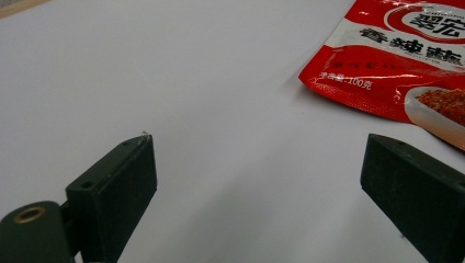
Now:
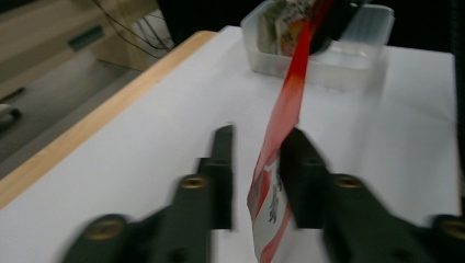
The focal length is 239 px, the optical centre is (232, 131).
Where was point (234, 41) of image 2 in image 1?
out of view
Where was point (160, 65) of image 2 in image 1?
out of view
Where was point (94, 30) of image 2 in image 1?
out of view
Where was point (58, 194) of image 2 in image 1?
[78, 13]
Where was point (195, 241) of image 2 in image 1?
on the gripper
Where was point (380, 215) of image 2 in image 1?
on the gripper
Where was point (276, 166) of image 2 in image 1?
moved
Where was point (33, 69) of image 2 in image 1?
out of view
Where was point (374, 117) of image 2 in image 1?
out of view
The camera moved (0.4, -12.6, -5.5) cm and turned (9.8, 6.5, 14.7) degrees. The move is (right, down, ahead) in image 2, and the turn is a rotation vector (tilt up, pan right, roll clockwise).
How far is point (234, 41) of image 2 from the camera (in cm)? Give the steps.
Same point in image 1: out of view, so can't triangulate
Depth by eye ≈ 57.6 cm
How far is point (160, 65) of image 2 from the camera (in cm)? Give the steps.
Same point in image 1: out of view, so can't triangulate
Depth by eye ≈ 57.5 cm
